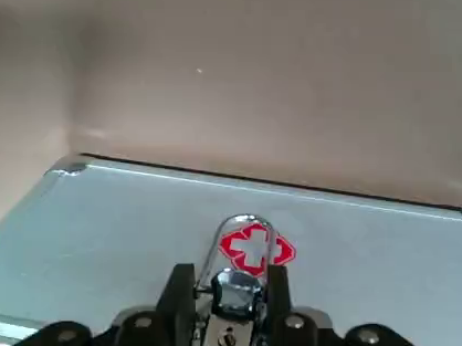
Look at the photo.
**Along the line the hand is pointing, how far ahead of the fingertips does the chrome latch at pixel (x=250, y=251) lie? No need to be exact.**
The chrome latch at pixel (x=250, y=251) is 3 centimetres ahead.

